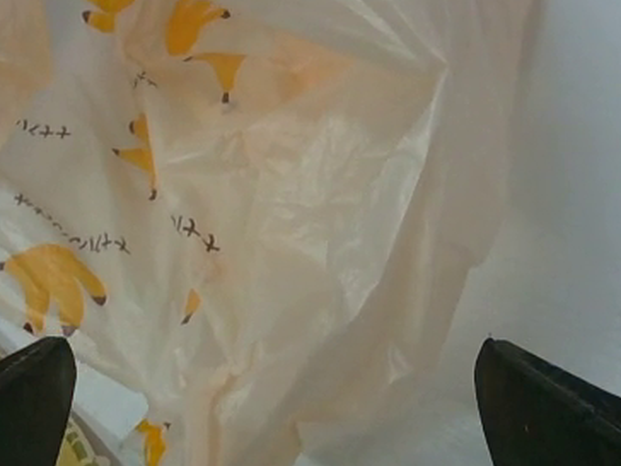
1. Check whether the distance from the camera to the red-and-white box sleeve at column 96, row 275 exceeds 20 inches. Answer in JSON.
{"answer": null}
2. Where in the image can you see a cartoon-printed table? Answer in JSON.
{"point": null}
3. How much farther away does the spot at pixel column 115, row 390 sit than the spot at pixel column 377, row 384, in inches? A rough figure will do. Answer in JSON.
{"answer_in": 8}
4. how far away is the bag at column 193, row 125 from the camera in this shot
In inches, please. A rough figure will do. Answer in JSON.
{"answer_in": 14}
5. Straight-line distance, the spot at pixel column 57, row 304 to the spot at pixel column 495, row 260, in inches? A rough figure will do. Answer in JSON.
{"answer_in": 8}
